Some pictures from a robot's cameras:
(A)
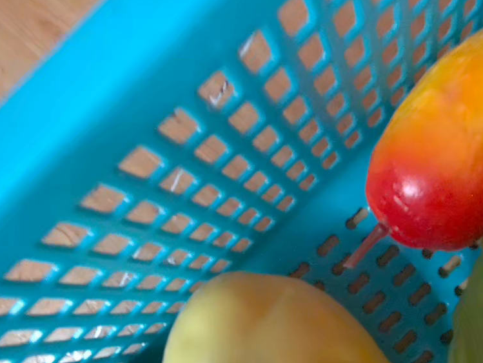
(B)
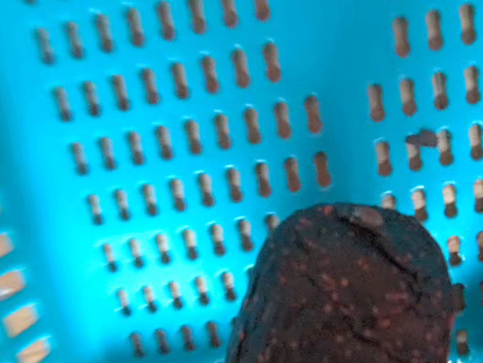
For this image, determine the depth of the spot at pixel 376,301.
7cm

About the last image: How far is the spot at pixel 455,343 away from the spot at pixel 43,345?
13cm

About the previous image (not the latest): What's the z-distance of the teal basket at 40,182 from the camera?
8cm

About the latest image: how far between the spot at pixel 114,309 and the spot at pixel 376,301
11cm

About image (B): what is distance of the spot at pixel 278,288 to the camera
8cm

